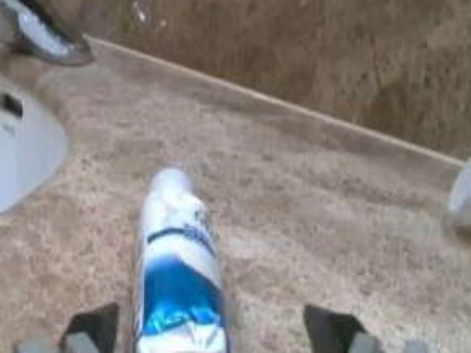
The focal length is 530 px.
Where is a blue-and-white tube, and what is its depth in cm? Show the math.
Location: (177, 271)
Opposite edges: (136, 276), (220, 276)
Size in pixels = 220 - 136 = 84 px
Actual size: about 3.3 cm
Depth = focal length * actual size / size in pixels = 530 * 3.3 / 84 = 20.8 cm
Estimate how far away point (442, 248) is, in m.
0.293
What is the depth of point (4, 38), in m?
0.596
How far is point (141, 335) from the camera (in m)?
0.182
